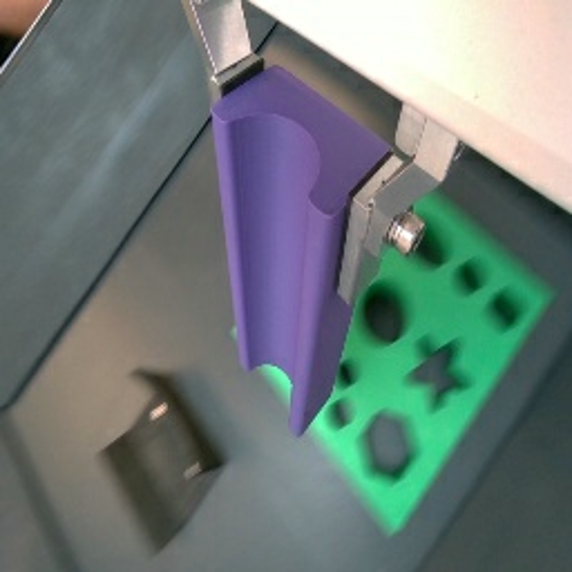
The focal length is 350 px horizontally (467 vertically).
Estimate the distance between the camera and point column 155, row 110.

500 mm

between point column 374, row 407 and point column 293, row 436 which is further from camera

point column 293, row 436

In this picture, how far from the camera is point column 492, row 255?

354 mm

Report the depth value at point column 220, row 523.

419 mm

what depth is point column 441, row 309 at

357 mm

